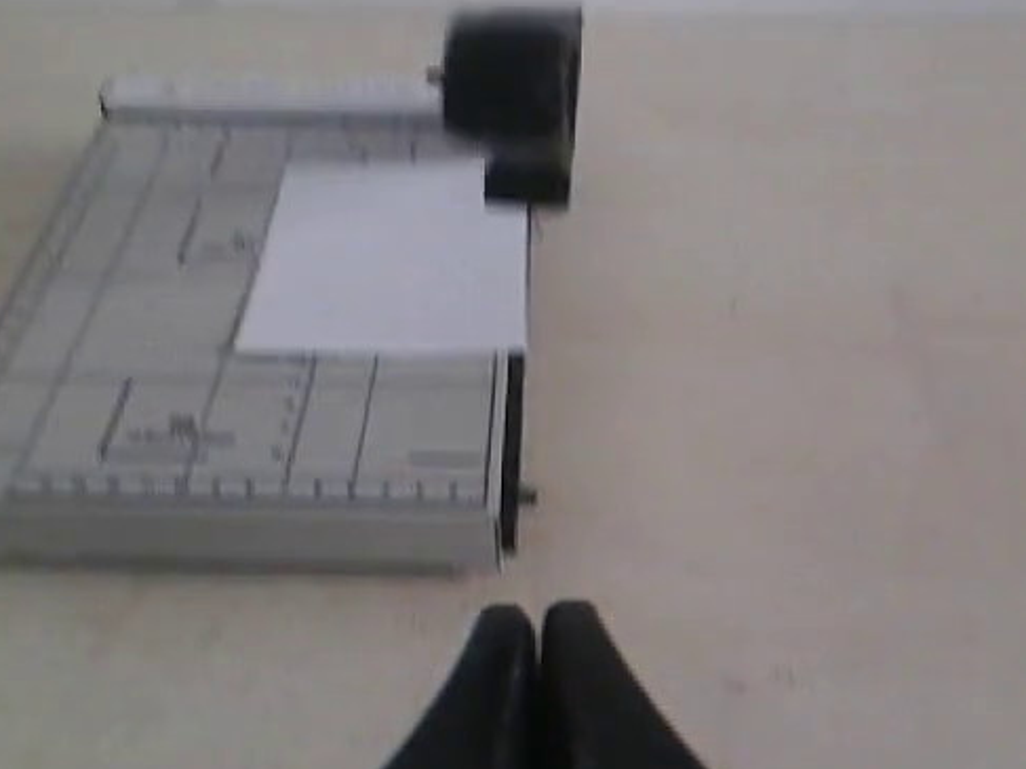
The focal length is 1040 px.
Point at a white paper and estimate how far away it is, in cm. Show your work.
Position in the image: (386, 255)
Endpoints: (262, 257), (525, 257)
Span in pixels = 525 - 262 = 263 px
Physical span ≈ 9.6 cm
Distance from the camera = focal length · physical span / span in pixels = 1040 · 9.6 / 263 = 38.0 cm
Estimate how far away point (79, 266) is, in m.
0.38
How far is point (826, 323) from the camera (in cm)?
40.6
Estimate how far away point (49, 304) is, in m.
0.36
